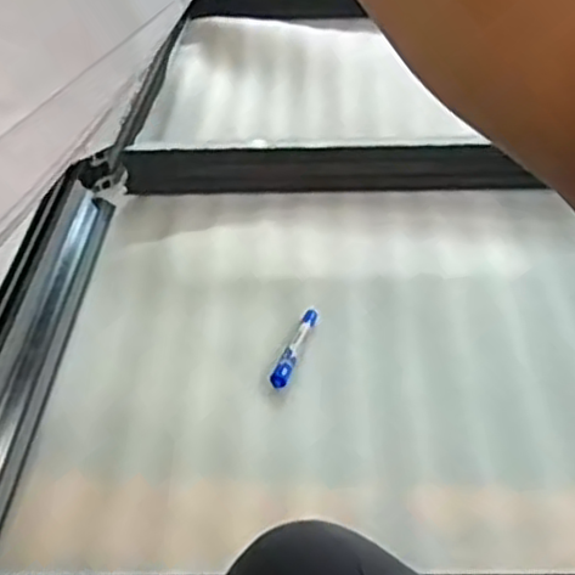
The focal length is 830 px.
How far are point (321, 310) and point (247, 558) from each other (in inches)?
20.07

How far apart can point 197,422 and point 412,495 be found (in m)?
0.245

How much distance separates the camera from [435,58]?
33.6cm

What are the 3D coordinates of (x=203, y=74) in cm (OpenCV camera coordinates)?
(-16.2, -41.0, 156.1)

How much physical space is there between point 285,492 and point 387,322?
0.277m

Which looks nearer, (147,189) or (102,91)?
(102,91)

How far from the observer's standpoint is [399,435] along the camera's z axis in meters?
0.927

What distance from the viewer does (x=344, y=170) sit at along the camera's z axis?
120.8cm

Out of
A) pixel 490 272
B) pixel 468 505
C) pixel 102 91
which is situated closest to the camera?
pixel 102 91

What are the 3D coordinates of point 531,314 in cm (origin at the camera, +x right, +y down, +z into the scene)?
(29.9, 3.1, 104.6)

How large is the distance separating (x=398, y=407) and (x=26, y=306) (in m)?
0.474

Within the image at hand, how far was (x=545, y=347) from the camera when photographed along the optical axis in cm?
103.3

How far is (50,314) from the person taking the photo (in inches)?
41.68

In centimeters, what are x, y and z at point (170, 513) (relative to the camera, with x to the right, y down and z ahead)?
(-11.8, 22.4, 84.0)

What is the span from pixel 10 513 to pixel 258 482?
0.250 meters

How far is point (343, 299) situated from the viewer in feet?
3.541

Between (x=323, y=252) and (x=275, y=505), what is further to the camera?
(x=323, y=252)

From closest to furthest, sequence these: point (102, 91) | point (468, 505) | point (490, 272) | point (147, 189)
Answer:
point (102, 91), point (468, 505), point (490, 272), point (147, 189)

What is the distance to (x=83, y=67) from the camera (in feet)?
1.146

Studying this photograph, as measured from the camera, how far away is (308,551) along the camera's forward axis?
1.885 ft

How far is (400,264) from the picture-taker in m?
1.118

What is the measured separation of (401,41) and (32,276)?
0.828m
